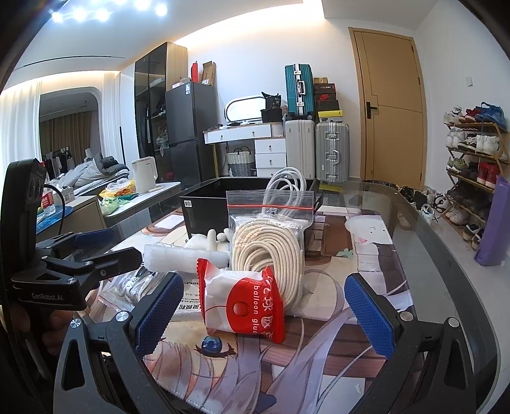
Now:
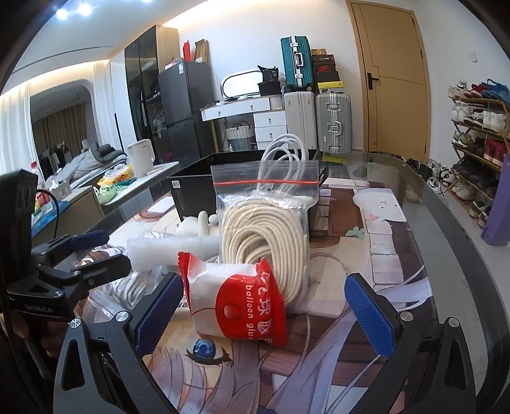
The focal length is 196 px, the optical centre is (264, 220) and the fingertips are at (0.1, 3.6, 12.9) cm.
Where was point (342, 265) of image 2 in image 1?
[333, 279]
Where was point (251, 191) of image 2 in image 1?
[258, 214]
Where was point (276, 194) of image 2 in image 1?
[278, 217]
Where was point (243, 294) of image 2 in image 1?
[251, 293]
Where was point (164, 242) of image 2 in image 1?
[180, 250]
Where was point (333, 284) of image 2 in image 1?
[325, 295]
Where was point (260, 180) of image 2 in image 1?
[265, 205]
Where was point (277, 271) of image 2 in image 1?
[278, 279]
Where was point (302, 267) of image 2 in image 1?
[298, 275]
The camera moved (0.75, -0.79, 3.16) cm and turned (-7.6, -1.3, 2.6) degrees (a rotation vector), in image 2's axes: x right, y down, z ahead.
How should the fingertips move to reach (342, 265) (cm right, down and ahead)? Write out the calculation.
Same point in image 1: (333, 279)
Lens distortion: too large to triangulate
Estimated depth ≈ 17.0 cm
Right of the camera ≈ 7.3 cm
Down from the camera ≈ 4.2 cm
Offset = (right, down, depth) - fingertips = (7.3, 4.2, 17.0) - (0.1, 3.6, 12.9) = (7.2, 0.6, 4.1) cm
Between the fingers? no
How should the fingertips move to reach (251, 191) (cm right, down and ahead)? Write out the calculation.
Same point in image 1: (258, 214)
Lens distortion: too large to triangulate
Estimated depth ≈ 14.1 cm
Right of the camera = (x - centre x) · depth / focal length = (251 - 264) · 14.1 / 196 = -0.9 cm
Down from the camera = (y - centre y) · depth / focal length = (191 - 220) · 14.1 / 196 = -2.1 cm
Offset = (right, down, depth) - fingertips = (-0.9, -2.1, 14.1) - (0.1, 3.6, 12.9) = (-1.0, -5.7, 1.2) cm
Between the fingers? no
